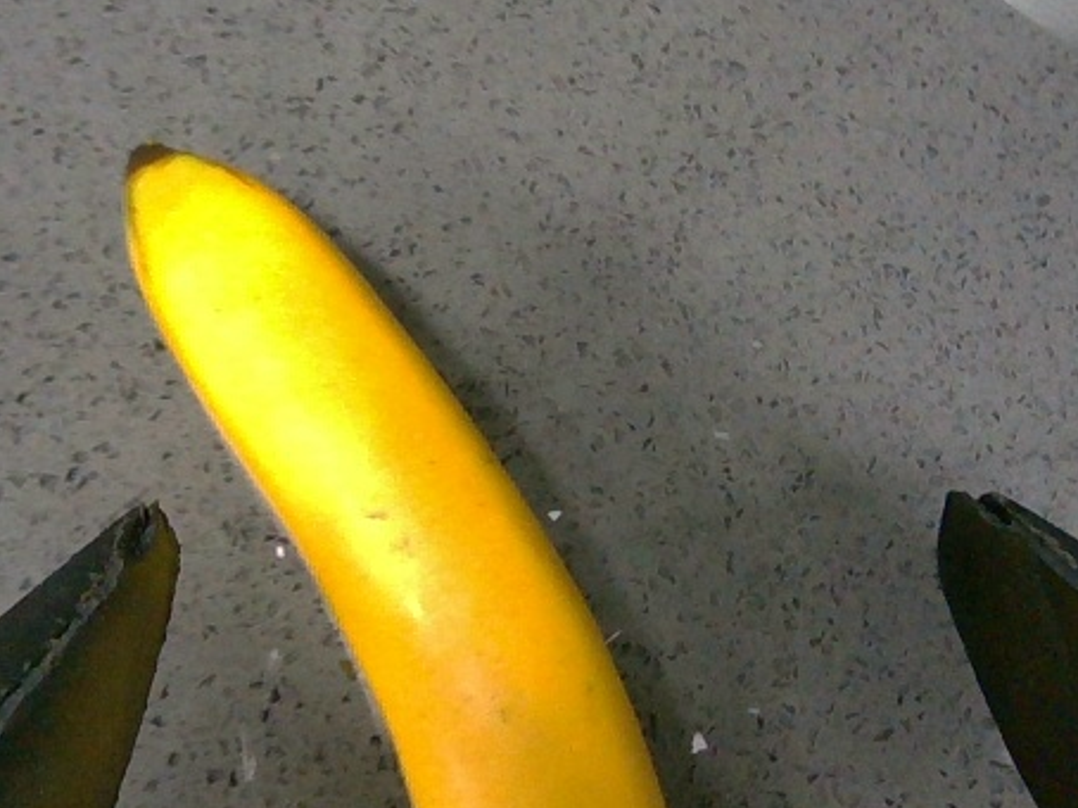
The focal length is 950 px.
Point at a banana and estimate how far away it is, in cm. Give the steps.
Position in the image: (468, 630)
Edges: (303, 559), (497, 463)
Size in pixels = sqrt((497 - 303)^2 + (559 - 463)^2) = 216 px
Physical size ≈ 3.3 cm
Distance = focal length * physical size / size in pixels = 950 * 3.3 / 216 = 14.5 cm
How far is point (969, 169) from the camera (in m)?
0.214
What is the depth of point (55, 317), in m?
0.176
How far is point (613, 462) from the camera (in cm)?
18.1
